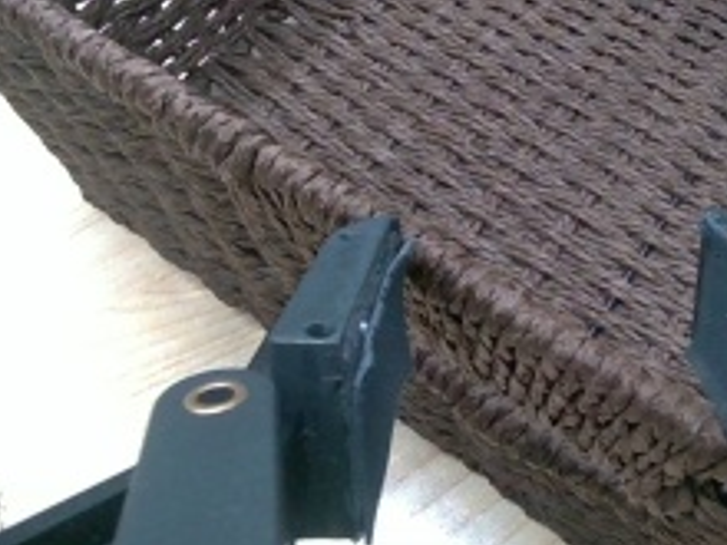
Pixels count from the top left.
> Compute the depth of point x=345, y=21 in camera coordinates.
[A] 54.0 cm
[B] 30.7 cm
[B] 30.7 cm
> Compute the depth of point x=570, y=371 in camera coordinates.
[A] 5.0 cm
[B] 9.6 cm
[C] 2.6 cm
[B] 9.6 cm
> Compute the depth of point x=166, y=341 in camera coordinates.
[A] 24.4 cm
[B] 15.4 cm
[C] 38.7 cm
[A] 24.4 cm
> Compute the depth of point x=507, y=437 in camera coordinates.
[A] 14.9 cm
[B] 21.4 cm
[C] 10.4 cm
[A] 14.9 cm
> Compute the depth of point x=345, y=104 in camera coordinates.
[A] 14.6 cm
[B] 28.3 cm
[B] 28.3 cm
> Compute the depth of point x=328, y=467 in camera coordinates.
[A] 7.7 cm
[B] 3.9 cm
[A] 7.7 cm
